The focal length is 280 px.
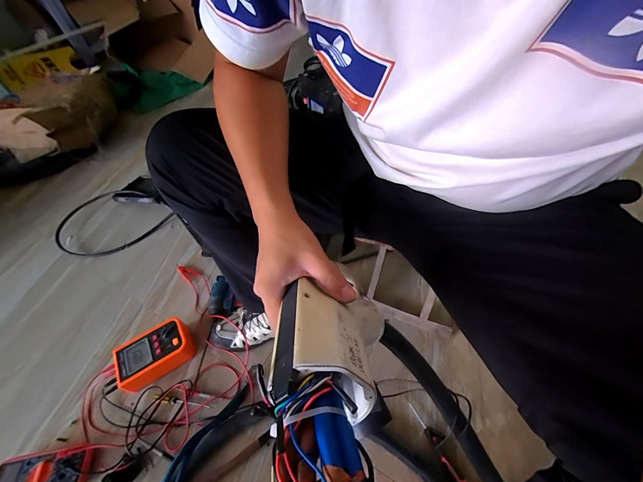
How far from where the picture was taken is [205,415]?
61.2 cm

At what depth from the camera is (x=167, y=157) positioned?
39.7 centimetres

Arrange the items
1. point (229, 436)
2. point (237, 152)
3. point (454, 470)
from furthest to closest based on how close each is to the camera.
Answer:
point (229, 436) → point (454, 470) → point (237, 152)

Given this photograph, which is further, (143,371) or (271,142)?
(143,371)

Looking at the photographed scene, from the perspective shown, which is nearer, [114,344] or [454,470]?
[454,470]

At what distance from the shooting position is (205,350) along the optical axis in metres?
0.69

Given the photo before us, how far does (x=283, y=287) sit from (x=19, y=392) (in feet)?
2.89

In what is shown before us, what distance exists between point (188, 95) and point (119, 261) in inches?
51.59

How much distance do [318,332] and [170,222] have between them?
1.01 metres

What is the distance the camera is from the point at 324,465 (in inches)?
5.79

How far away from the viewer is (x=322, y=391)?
0.17 metres

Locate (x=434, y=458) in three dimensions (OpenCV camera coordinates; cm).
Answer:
(21.4, 41.2, 52.4)

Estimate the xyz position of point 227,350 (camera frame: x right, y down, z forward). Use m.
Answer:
(-0.237, 0.277, 0.696)

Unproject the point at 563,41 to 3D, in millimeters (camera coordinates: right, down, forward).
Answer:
(145, -120, 166)

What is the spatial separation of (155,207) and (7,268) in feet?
1.73

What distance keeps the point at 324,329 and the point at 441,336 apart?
1.866ft

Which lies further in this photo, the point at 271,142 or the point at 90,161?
the point at 90,161

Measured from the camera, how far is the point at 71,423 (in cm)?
63.8

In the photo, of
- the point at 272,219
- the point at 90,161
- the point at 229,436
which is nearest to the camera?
the point at 272,219

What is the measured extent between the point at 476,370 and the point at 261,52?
2.329ft

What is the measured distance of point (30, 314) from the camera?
0.83 metres

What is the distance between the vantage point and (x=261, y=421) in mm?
592

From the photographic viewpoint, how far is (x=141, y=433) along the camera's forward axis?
1.981ft
